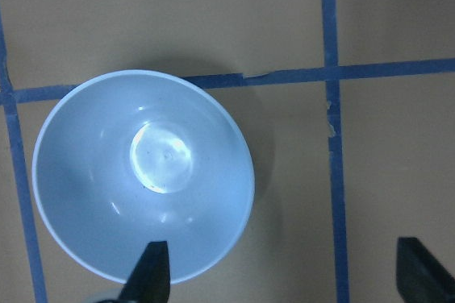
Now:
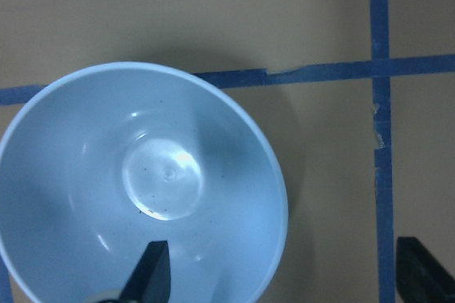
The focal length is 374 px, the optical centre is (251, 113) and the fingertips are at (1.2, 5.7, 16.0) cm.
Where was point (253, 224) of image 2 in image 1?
[231, 194]
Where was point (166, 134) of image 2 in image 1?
[164, 125]
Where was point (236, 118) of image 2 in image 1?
[218, 113]
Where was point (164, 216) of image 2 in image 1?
[163, 190]
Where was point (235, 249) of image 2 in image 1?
[217, 214]
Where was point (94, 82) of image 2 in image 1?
[108, 85]
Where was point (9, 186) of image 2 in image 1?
[46, 165]
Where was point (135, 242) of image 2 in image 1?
[140, 209]
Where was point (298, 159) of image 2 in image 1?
[268, 145]
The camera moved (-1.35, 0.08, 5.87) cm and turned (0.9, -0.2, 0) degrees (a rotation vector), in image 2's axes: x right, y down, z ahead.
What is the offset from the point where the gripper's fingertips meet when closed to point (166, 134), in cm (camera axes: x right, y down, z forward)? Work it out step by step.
In image 1: (164, 125)
Lens distortion: small
Corrected for the turn = (164, 125) rotated by (-0.9, 0.2, 0) degrees = (165, 131)
Shift in y = 131 − 134 = -3 px, too small to triangulate
Estimated depth ≈ 20.8 cm
Right of the camera = (x − centre x) × depth / focal length = (166 − 251) × 20.8 / 374 = -4.7 cm
Down from the camera = (y − centre y) × depth / focal length = (134 − 113) × 20.8 / 374 = 1.2 cm
Offset = (right, down, depth) − fingertips = (-4.7, 1.2, 20.8) − (1.2, 5.7, 16.0) = (-5.9, -4.5, 4.8) cm
Between the fingers? no
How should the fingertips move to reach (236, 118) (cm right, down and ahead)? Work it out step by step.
In image 1: (218, 113)
Lens distortion: small
Corrected for the turn = (218, 113) rotated by (-0.9, 0.2, 0) degrees = (219, 119)
Shift in x = 219 − 236 = -17 px
Pixels from centre = 219 − 251 = -32 px
Depth = (focal length × move right − pixels from centre × move ahead) / shift = (374 × (-1.35) − (-32) × 5.87) / (-17) = (-504.9 − (-187.84)) / (-17) = -317.06 / (-17) = 18.7 cm
Right of the camera = (x − centre x) × depth / focal length = (236 − 251) × 18.7 / 374 = -0.8 cm
Down from the camera = (y − centre y) × depth / focal length = (118 − 113) × 18.7 / 374 = 0.2 cm
Offset = (right, down, depth) − fingertips = (-0.8, 0.2, 18.7) − (1.2, 5.7, 16.0) = (-2.0, -5.5, 2.7) cm
Between the fingers? no
